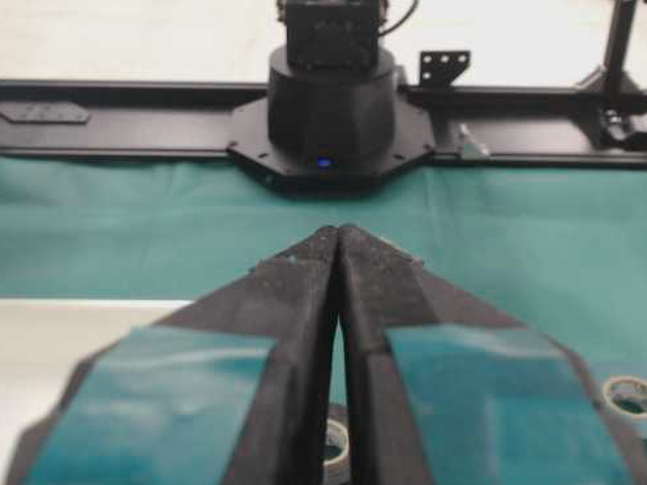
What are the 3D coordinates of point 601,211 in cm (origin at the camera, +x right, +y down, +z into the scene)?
(25.8, -2.8, 76.6)

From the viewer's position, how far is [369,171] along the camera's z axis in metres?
0.77

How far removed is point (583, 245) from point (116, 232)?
15.89 inches

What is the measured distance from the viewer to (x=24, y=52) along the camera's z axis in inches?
119.57

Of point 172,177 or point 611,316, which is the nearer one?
point 611,316

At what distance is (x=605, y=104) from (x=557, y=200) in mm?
239

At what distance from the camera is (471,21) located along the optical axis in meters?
3.25

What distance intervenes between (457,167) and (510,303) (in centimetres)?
22.6

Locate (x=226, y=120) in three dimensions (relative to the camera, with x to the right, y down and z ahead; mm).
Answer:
(-107, -134, 909)

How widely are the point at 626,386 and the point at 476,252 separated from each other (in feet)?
1.97

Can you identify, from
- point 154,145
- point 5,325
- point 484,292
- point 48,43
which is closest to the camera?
point 5,325

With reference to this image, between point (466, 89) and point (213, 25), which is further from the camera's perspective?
point (213, 25)

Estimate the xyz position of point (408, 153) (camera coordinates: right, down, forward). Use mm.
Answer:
(84, -87, 811)

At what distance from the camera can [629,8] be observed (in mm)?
893

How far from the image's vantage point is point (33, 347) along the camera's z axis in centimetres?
10.4

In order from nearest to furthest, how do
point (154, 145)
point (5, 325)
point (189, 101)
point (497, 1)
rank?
point (5, 325)
point (154, 145)
point (189, 101)
point (497, 1)

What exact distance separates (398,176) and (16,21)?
2968 mm

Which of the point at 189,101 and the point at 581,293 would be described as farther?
the point at 189,101

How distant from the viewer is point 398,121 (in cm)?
86.9

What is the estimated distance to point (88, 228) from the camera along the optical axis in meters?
0.72

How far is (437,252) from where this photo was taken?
70.2cm

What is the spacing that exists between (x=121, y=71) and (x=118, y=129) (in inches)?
83.75

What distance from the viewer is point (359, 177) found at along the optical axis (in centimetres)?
76.6
